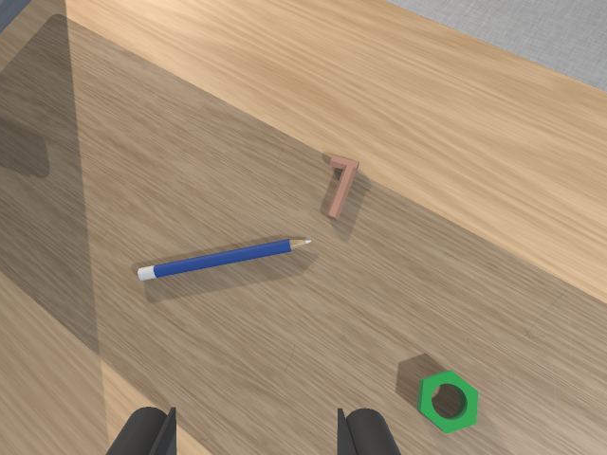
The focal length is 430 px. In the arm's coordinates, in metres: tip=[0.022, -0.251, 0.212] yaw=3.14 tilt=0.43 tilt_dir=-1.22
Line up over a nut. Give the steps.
Nut: at (466, 398)
Where the gripper would land: (315, 396)
Error right in the picture ~ 0.093 m
Error up in the picture ~ 0.001 m
Picture right, in the arm's axes = (cos(yaw), sin(yaw)) = (cos(3.14), sin(3.14)) = (-1.000, 0.002)
Picture up, in the arm's axes = (-sin(yaw), cos(yaw)) = (-0.002, -1.000)
Move = error right * picture right + error up * picture up = 0.093 * (-1.000, 0.002) + 0.001 * (-0.002, -1.000) = (-0.093, -0.001) m
Target = tip + move = (0.022, -0.251) + (-0.093, -0.001) = (-0.071, -0.252) m
Length of the move = sqrt((-0.093)**2 + (-0.001)**2) = 0.093 m
Lined up before moving (within 0.02 m)? 0.093 >= 0.02, so no
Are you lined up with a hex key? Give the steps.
Hex key: at (342, 185)
Where the gripper would land: (315, 396)
Error right in the picture ~ 0.025 m
Error up in the picture ~ 0.151 m
Picture right, in the arm's axes = (cos(yaw), sin(yaw)) = (cos(3.14), sin(3.14)) = (-1.000, 0.002)
Picture up, in the arm's axes = (-sin(yaw), cos(yaw)) = (-0.002, -1.000)
Move = error right * picture right + error up * picture up = 0.025 * (-1.000, 0.002) + 0.151 * (-0.002, -1.000) = (-0.025, -0.151) m
Target = tip + move = (0.022, -0.251) + (-0.025, -0.151) = (-0.003, -0.402) m
Length of the move = sqrt((-0.025)**2 + (-0.151)**2) = 0.153 m
Lined up (within 0.02 m)? 0.153 >= 0.02, so no
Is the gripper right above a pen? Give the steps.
Pen: at (220, 259)
Where the gripper would land: (315, 396)
Error right in the picture ~ -0.068 m
Error up in the picture ~ 0.096 m
Picture right, in the arm's axes = (cos(yaw), sin(yaw)) = (cos(3.14), sin(3.14)) = (-1.000, 0.002)
Picture up, in the arm's axes = (-sin(yaw), cos(yaw)) = (-0.002, -1.000)
Move = error right * picture right + error up * picture up = -0.068 * (-1.000, 0.002) + 0.096 * (-0.002, -1.000) = (0.068, -0.096) m
Target = tip + move = (0.022, -0.251) + (0.068, -0.096) = (0.090, -0.347) m
Length of the move = sqrt(0.068**2 + (-0.096)**2) = 0.118 m
Lined up (within 0.02 m)? 0.118 >= 0.02, so no
